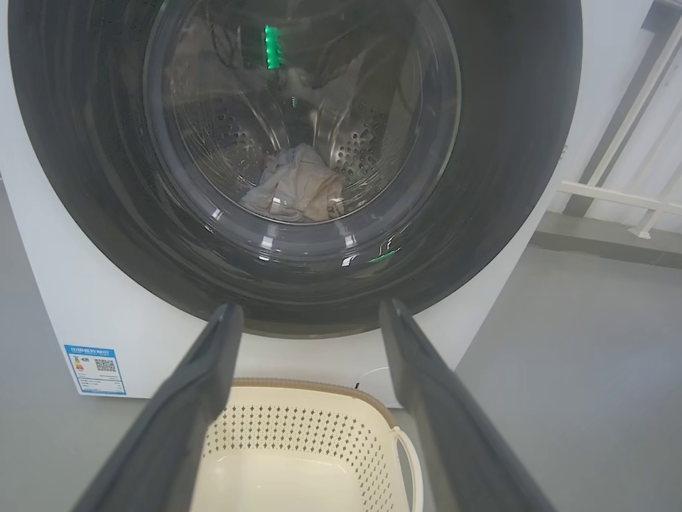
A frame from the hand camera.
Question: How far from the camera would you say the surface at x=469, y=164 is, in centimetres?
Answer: about 33.2 cm

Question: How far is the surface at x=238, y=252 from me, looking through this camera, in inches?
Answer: about 14.8 in

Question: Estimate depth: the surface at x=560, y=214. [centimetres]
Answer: about 143.8 cm

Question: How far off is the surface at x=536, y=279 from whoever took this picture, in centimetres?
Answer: about 112.8 cm

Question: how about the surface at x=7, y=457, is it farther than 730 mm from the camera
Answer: no

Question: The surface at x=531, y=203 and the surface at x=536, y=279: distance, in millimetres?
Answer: about 911 mm

